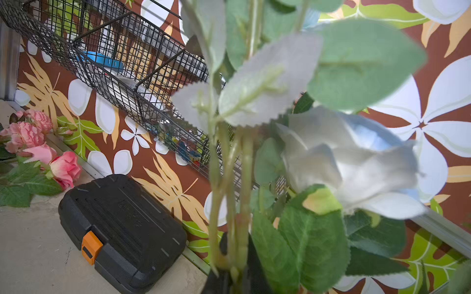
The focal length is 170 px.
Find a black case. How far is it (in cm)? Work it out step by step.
Position in the image: (108, 206)
Edges: (75, 187), (164, 271)
Span in the image = √((164 − 75)² + (271 − 187)²) = 122 px
Actual span ≈ 24.4 cm
Depth = focal length × actual span / span in the image = 170 × 24.4 / 122 = 34.0 cm
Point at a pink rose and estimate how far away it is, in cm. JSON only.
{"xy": [66, 169], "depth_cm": 38.5}
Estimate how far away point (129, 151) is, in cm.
46.0
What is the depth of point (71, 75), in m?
0.47
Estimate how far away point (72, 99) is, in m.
0.49
